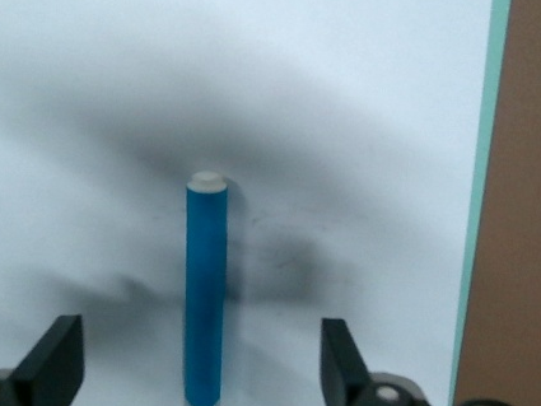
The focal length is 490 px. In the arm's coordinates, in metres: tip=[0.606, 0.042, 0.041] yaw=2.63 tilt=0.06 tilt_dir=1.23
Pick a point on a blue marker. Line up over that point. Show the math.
Blue marker: pixel (206, 270)
Going straight down, the gripper lands at: (209, 298)
Gap right in the image ≈ 0.000 m
Gap up in the image ≈ 0.012 m
Image right, in the arm's axes = (cos(yaw), sin(yaw)) = (cos(2.63), sin(2.63)) = (-0.872, 0.490)
Image up, in the arm's axes = (-sin(yaw), cos(yaw)) = (-0.490, -0.872)
Move = gap right × image right + gap up × image up = 0.000 × (-0.872, 0.490) + 0.012 × (-0.490, -0.872) = (-0.006, -0.010) m
New position = tip + move = (0.606, 0.042) + (-0.006, -0.010) = (0.600, 0.032) m
Distance to move = √((-0.006)² + (-0.010)²) = 0.012 m
Lined up already (within 0.02 m)? 0.012 < 0.02, so yes
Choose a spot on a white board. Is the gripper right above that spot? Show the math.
White board: pixel (209, 42)
Going straight down, the gripper lands at: (209, 298)
Gap right in the image ≈ 0.003 m
Gap up in the image ≈ 0.098 m
Image right, in the arm's axes = (cos(yaw), sin(yaw)) = (cos(2.63), sin(2.63)) = (-0.872, 0.490)
Image up, in the arm's axes = (-sin(yaw), cos(yaw)) = (-0.490, -0.872)
Move = gap right × image right + gap up × image up = 0.003 × (-0.872, 0.490) + 0.098 × (-0.490, -0.872) = (-0.051, -0.084) m
New position = tip + move = (0.606, 0.042) + (-0.051, -0.084) = (0.555, -0.042) m
Distance to move = √((-0.051)² + (-0.084)²) = 0.098 m
Lined up (within 0.02 m)? 0.098 ≥ 0.02, so no
